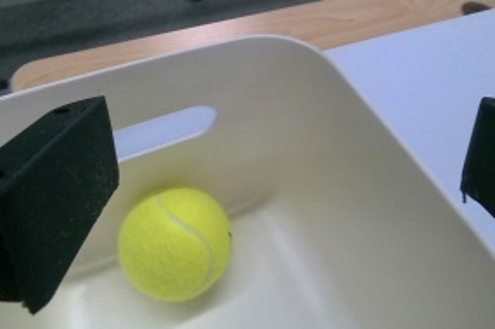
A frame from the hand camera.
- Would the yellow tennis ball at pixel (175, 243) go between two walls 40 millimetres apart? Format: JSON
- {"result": false}
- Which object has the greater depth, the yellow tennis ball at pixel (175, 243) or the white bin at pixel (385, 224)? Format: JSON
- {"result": "yellow tennis ball"}
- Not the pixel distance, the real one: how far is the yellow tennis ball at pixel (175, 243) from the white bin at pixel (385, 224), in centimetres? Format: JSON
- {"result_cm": 11.4}
